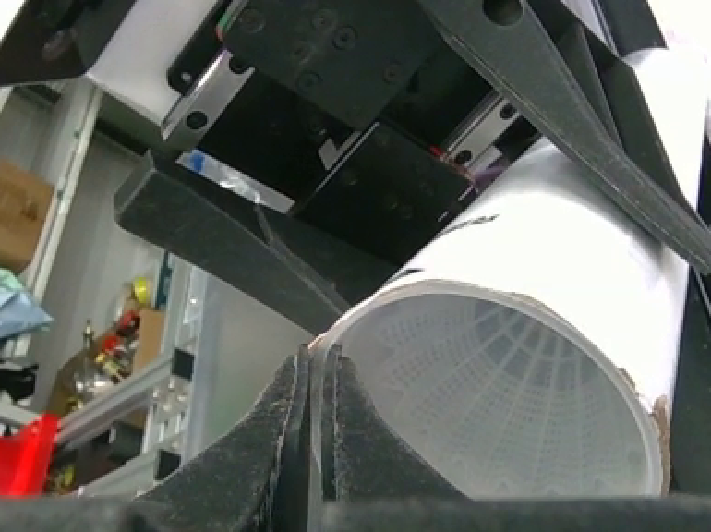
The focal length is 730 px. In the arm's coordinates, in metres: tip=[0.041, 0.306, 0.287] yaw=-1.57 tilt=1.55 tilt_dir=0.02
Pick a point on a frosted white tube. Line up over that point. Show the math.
Frosted white tube: at (516, 351)
Where the gripper would land: (410, 419)
Error right in the image: about 0.019 m
Error up in the image: about 0.019 m
Image right, in the arm's axes = (cos(yaw), sin(yaw)) = (cos(-1.57), sin(-1.57)) = (0.001, -1.000)
Image up, in the arm's axes = (-sin(yaw), cos(yaw)) = (1.000, 0.001)
Move = error right * image right + error up * image up = 0.019 * (0.001, -1.000) + 0.019 * (1.000, 0.001) = (0.019, -0.019) m
Target = tip + move = (0.041, 0.306) + (0.019, -0.019) = (0.060, 0.287) m
Length of the move = sqrt(0.019^2 + (-0.019)^2) = 0.027 m
Lined up already (within 0.02 m)? 0.027 >= 0.02, so no
